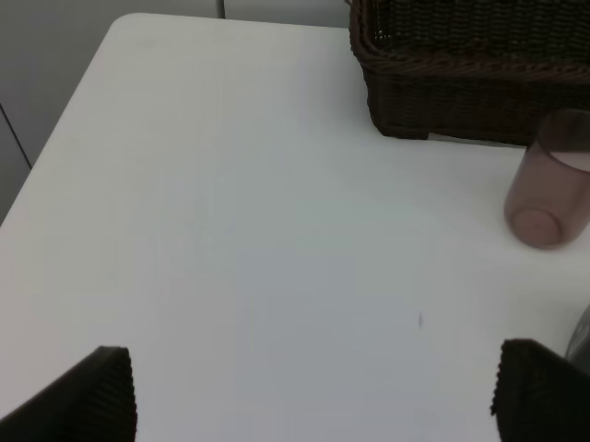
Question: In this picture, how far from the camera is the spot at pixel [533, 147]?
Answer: around 41.3 cm

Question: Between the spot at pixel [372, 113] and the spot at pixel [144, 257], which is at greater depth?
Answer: the spot at pixel [372, 113]

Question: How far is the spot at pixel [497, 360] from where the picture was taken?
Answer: around 39.8 cm

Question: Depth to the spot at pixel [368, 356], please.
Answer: around 39.7 cm

